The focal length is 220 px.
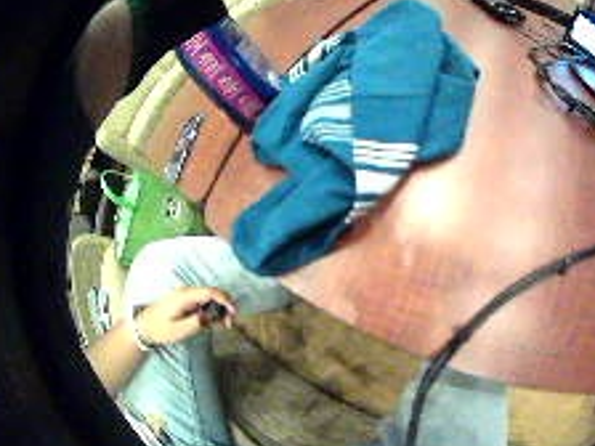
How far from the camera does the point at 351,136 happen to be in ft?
0.60

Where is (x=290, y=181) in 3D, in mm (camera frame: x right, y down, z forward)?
(-8, -41, 221)

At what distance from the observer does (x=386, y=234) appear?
0.603 ft

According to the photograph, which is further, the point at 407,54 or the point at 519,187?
the point at 407,54

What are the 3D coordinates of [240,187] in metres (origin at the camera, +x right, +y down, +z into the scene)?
(-0.079, -0.046, 0.293)

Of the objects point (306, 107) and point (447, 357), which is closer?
point (447, 357)

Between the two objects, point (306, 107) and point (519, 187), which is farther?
point (306, 107)

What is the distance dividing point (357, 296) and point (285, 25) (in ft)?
2.10

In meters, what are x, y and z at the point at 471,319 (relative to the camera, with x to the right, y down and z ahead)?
(0.131, 0.085, 0.125)

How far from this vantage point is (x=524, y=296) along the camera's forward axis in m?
0.10

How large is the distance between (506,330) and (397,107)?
0.22 m

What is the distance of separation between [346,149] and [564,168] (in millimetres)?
228

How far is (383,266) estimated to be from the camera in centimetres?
17.9

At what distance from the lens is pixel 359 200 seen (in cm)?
17.4

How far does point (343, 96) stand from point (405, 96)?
0.211 ft

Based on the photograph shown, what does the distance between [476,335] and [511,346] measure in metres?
0.04

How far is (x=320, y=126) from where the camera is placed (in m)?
0.20

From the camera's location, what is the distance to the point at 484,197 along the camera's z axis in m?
0.14

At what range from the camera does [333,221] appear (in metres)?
0.19

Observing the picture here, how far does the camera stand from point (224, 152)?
331mm

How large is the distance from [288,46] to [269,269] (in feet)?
1.43
